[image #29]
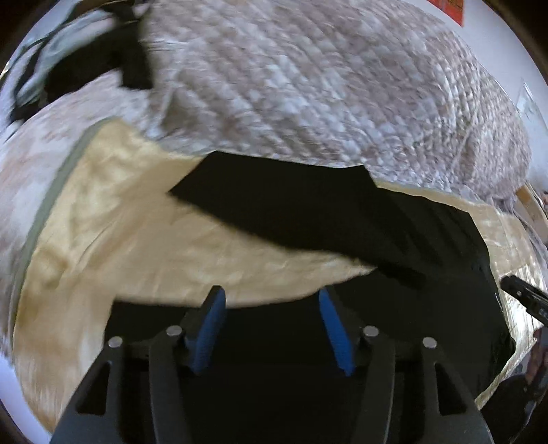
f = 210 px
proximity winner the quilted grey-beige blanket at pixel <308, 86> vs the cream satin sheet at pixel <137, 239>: the cream satin sheet
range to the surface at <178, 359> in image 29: 64 millimetres
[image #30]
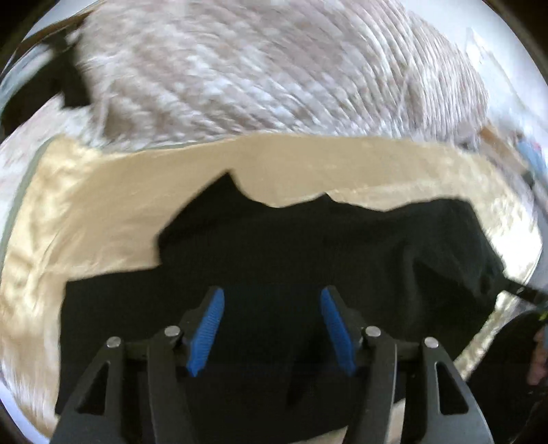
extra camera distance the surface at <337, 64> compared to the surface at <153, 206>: 119 millimetres
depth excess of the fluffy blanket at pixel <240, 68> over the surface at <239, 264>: 172 millimetres
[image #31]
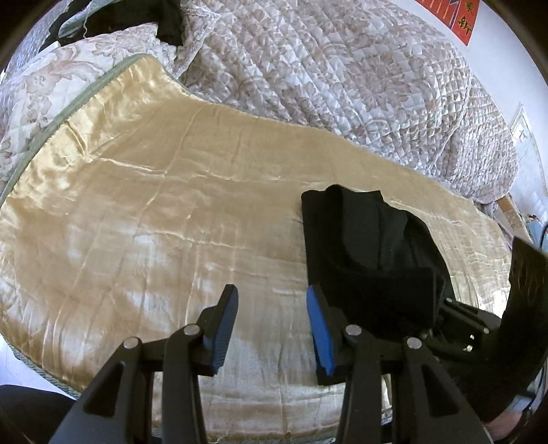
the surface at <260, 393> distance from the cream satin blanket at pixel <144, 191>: 203 millimetres
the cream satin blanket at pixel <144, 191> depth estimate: 180 millimetres
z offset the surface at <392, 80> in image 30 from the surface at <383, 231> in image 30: 175 millimetres
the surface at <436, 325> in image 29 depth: 178 millimetres
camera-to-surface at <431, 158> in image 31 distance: 525 millimetres
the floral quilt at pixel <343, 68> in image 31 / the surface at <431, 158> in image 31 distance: 418 millimetres
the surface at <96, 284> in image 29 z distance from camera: 164 millimetres
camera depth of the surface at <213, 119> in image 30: 413 millimetres
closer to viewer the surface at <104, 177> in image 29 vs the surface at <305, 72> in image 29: the surface at <104, 177> in image 29
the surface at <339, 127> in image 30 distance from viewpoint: 486 millimetres
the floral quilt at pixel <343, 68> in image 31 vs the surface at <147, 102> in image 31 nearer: the surface at <147, 102> in image 31
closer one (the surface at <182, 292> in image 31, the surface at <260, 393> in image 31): the surface at <260, 393> in image 31
